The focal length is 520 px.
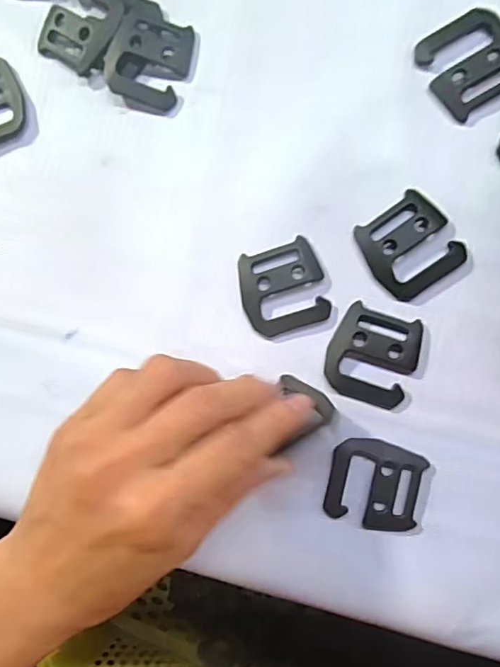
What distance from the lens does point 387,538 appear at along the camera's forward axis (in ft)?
0.722

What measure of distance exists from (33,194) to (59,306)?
0.057 m

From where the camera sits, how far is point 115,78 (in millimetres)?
255

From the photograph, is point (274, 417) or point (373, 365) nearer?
point (274, 417)

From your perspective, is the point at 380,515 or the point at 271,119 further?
the point at 271,119

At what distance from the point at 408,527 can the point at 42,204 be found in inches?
8.88

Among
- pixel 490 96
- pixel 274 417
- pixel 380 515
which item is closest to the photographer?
pixel 274 417

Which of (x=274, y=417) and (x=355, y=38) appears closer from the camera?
(x=274, y=417)

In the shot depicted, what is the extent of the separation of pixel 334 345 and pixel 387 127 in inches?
3.81

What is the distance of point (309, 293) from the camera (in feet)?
0.782

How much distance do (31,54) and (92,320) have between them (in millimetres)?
133

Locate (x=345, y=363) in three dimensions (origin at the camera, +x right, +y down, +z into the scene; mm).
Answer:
(41, 14, 233)

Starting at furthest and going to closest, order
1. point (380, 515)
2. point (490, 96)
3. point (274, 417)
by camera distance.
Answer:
point (490, 96) → point (380, 515) → point (274, 417)

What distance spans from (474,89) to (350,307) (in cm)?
10.3

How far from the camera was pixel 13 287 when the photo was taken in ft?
0.828

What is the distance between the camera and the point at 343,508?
0.727 ft

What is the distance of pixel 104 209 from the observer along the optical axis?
0.828 feet

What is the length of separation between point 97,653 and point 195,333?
0.278m

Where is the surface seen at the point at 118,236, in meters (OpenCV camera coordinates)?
(-0.063, -0.044, 0.250)

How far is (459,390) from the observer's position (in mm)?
229

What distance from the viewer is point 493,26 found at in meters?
0.248

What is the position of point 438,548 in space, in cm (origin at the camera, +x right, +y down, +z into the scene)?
(8.0, 9.2, 21.9)

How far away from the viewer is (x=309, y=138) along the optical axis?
0.249 meters
